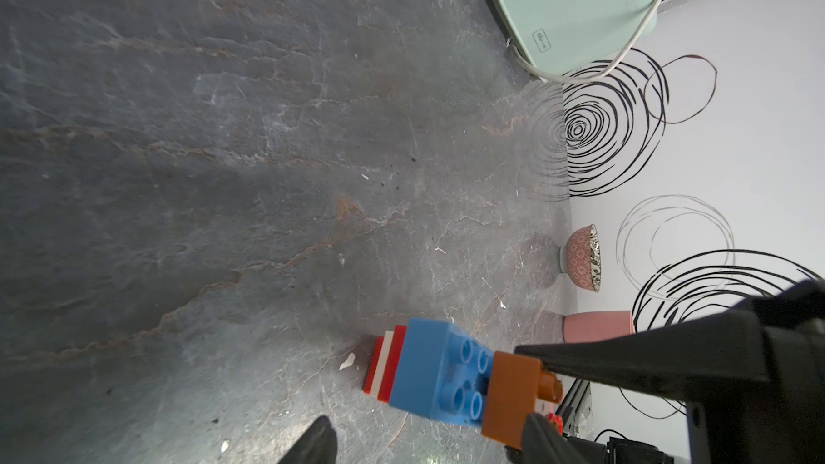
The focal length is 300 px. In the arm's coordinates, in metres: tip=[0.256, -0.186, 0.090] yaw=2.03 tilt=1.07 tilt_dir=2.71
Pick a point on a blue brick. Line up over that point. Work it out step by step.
Blue brick: pixel (439, 377)
Where the gripper would land: (283, 379)
Offset right in the image ≈ 0.014 m
Offset up in the image ≈ 0.010 m
Image right, in the arm's axes = (cos(yaw), sin(yaw)) = (cos(2.03), sin(2.03)) = (-0.443, 0.896)
Image up, in the arm's axes = (-sin(yaw), cos(yaw)) = (-0.896, -0.443)
Move = offset right * image right + offset up * image up = 0.014 * (-0.443, 0.896) + 0.010 * (-0.896, -0.443) = (-0.015, 0.008) m
Goal = tip + move = (0.256, -0.186) + (-0.015, 0.008) = (0.241, -0.178) m
Distance to move = sqrt((-0.015)^2 + 0.008^2) = 0.017 m
Lined up before the move (within 0.02 m)? 0.017 < 0.02, so yes
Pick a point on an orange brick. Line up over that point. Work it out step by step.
Orange brick: pixel (511, 396)
Where the gripper would land: (283, 379)
Offset right in the image ≈ 0.041 m
Offset up in the image ≈ 0.000 m
Image right, in the arm's axes = (cos(yaw), sin(yaw)) = (cos(2.03), sin(2.03)) = (-0.443, 0.896)
Image up, in the arm's axes = (-sin(yaw), cos(yaw)) = (-0.896, -0.443)
Move = offset right * image right + offset up * image up = 0.041 * (-0.443, 0.896) + 0.000 * (-0.896, -0.443) = (-0.018, 0.037) m
Goal = tip + move = (0.256, -0.186) + (-0.018, 0.037) = (0.238, -0.149) m
Distance to move = sqrt((-0.018)^2 + 0.037^2) = 0.041 m
Lined up before the move (within 0.02 m)? 0.041 >= 0.02, so no
